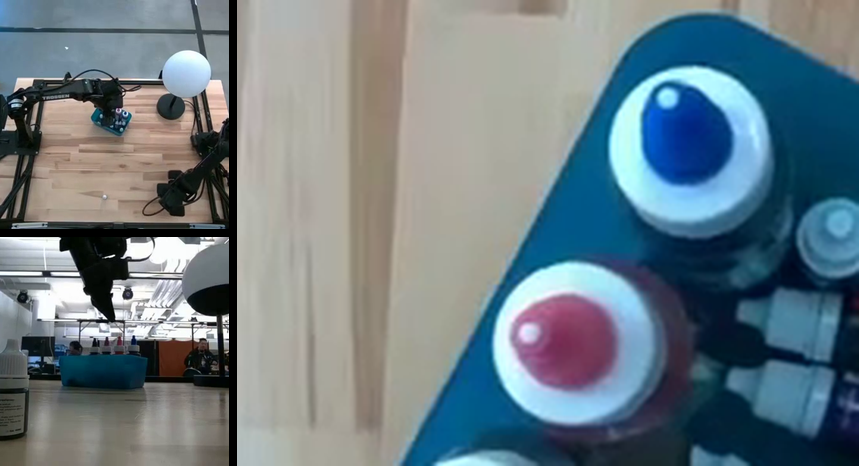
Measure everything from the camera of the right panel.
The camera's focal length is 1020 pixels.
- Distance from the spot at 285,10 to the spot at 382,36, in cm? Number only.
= 2.8
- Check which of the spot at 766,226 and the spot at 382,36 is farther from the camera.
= spot at 382,36
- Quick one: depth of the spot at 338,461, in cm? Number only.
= 27.8
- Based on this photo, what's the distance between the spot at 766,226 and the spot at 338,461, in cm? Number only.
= 14.2
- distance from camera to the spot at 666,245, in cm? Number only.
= 18.7
